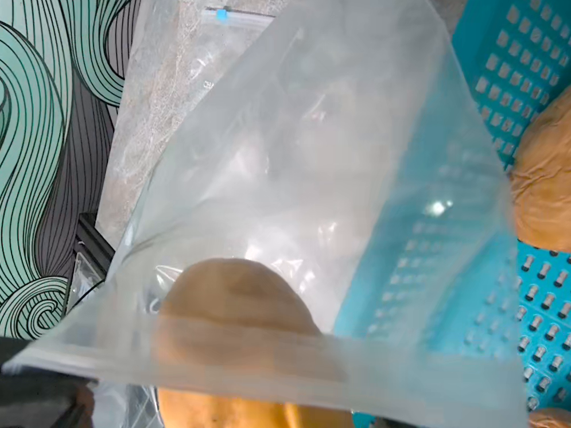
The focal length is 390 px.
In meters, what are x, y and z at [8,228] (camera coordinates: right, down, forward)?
(-0.464, 0.023, 0.590)

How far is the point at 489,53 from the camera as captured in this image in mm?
212

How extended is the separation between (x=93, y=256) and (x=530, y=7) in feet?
2.080

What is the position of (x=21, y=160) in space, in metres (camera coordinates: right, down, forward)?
(-0.425, -0.080, 0.569)

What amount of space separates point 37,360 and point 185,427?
40mm

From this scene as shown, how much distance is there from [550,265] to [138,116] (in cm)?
50.8

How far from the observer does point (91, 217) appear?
667mm

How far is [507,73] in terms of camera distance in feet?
0.756

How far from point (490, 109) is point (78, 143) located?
62.2 centimetres

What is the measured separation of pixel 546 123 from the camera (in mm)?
238

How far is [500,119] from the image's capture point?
0.244 metres

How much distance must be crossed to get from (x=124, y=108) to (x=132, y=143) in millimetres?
62

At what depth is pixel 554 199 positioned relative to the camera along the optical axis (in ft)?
0.749

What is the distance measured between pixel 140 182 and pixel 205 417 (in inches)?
19.82

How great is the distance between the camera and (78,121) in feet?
2.025

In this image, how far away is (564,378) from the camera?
0.262m

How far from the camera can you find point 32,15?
513 millimetres

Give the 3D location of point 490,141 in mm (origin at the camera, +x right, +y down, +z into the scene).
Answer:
(120, -40, 249)
